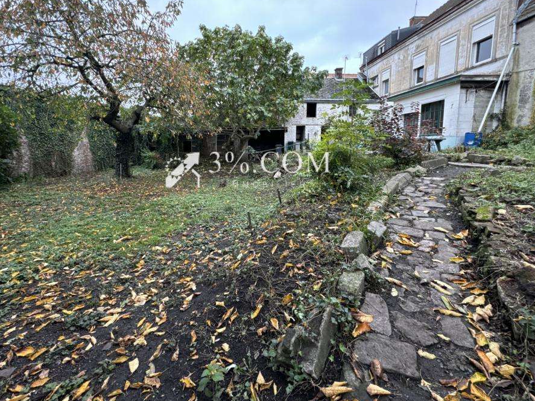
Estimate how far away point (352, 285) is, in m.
1.769
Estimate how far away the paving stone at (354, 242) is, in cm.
215.4
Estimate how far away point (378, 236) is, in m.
2.398
